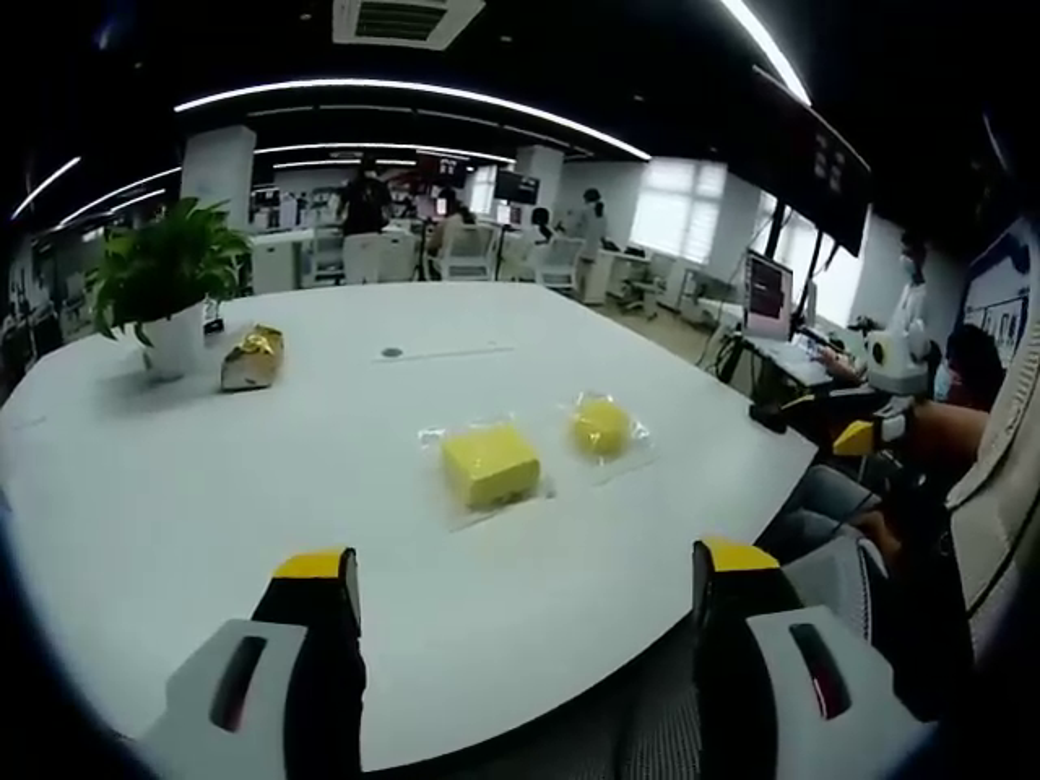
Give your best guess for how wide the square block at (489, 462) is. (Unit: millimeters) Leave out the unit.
99
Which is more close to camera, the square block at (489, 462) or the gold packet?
square block
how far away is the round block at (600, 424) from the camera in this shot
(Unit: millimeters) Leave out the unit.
440
